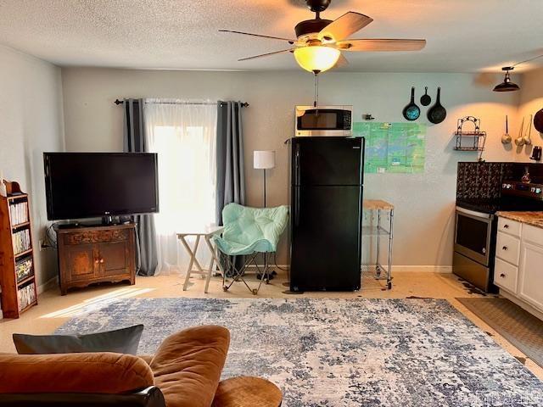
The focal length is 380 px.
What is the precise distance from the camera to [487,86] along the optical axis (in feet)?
15.4

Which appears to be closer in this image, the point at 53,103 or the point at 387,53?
the point at 387,53

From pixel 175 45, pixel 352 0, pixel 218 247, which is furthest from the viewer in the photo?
pixel 218 247

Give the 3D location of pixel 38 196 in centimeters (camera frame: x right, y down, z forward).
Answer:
(-254, -8, 414)

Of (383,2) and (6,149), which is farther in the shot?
(6,149)

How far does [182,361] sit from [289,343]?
1.73m

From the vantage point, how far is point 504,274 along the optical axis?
3.87 m

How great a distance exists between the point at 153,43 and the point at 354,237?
2.77 m

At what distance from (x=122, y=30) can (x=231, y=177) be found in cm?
206

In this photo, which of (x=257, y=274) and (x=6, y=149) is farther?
(x=257, y=274)

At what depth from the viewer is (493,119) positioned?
4730 mm

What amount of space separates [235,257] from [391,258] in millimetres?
1980

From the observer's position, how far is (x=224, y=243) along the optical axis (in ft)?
13.7

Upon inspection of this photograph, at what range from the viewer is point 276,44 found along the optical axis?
344 centimetres

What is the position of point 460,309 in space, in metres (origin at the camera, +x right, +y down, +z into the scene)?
(1.87, 1.05, 3.77)

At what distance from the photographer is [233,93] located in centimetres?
468

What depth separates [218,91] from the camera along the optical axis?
15.3 ft

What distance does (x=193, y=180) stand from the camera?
4.76 m

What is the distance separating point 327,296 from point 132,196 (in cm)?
248

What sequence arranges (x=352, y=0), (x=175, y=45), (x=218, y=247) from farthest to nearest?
(x=218, y=247)
(x=175, y=45)
(x=352, y=0)

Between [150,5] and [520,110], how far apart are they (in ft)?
14.5

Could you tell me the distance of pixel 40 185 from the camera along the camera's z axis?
418cm

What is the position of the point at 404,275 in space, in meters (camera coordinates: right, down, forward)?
(1.69, 0.91, 4.84)
